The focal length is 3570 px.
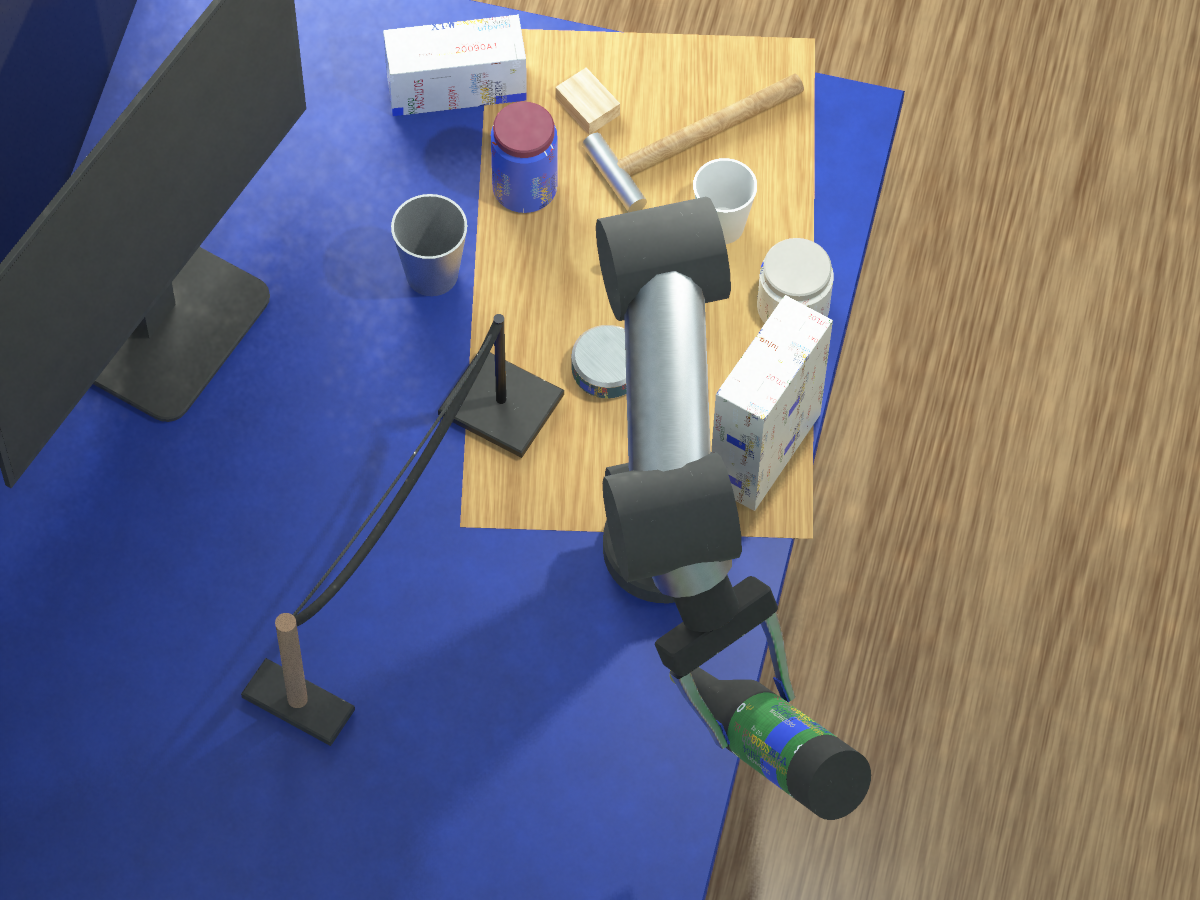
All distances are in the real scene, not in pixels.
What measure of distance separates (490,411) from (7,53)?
69.2cm

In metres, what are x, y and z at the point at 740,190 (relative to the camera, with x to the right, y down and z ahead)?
(0.169, -0.312, 4.281)

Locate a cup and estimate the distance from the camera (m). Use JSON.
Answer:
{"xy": [727, 193], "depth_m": 4.297}

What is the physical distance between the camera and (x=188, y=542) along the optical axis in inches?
161.47

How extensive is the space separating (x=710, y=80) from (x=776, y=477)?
563mm

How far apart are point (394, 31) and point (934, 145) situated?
1.102m

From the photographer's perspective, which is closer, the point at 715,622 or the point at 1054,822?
the point at 715,622

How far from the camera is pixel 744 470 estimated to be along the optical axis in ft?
13.315

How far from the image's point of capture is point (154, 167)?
155.96 inches

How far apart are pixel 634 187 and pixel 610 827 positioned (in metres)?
0.822

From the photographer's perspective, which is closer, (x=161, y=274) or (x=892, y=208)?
(x=161, y=274)

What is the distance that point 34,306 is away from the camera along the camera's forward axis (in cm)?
385.2

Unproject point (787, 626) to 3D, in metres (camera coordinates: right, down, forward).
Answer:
(0.252, 0.237, 4.784)

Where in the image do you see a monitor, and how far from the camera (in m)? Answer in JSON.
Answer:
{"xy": [142, 233], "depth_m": 4.021}

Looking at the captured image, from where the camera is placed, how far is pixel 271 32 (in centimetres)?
407.5

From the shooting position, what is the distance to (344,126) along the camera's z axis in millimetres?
4375

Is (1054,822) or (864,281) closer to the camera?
(1054,822)

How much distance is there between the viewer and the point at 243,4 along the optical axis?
3.965 meters

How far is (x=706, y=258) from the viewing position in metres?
3.601
